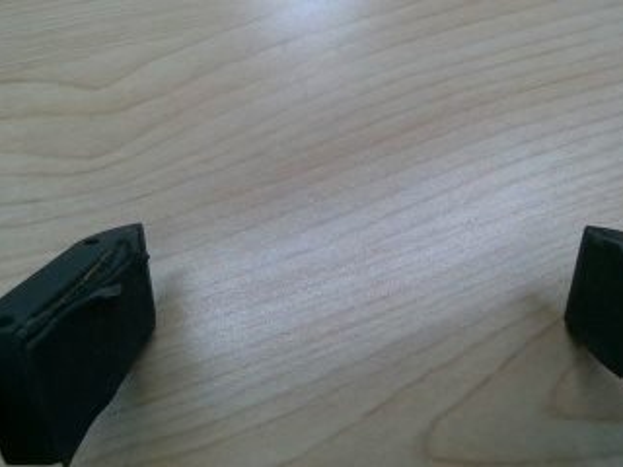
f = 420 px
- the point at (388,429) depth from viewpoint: 8.6 centimeters
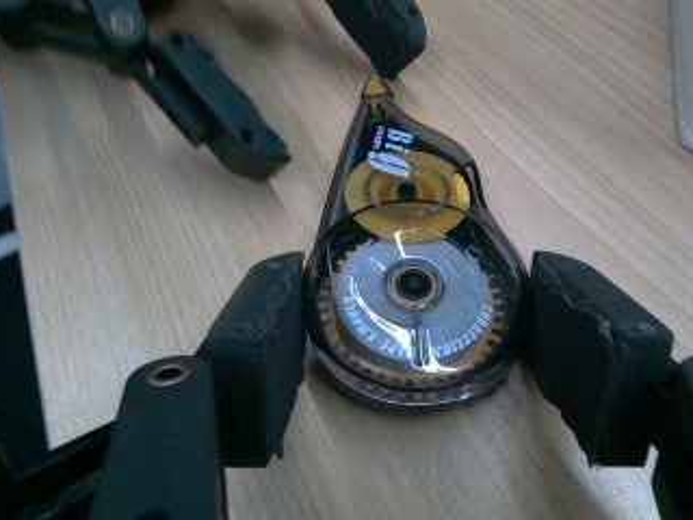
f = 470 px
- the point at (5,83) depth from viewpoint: 19.3 centimeters
